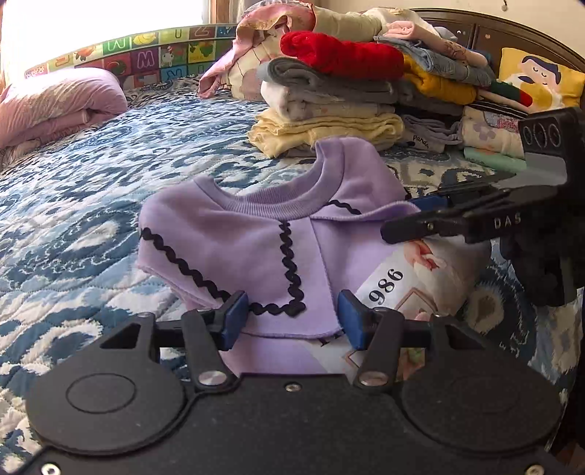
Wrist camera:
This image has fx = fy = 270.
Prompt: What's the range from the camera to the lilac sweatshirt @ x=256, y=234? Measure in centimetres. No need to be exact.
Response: 19 cm

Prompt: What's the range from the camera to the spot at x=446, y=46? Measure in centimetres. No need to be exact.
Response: 37 cm

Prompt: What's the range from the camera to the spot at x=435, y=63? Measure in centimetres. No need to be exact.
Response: 36 cm

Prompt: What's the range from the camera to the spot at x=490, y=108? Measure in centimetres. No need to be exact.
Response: 45 cm

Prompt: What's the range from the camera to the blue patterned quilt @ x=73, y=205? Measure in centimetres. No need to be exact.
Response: 32 cm

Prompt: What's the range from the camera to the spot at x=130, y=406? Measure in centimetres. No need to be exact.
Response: 4 cm

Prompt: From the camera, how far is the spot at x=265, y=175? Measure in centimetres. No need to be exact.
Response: 38 cm

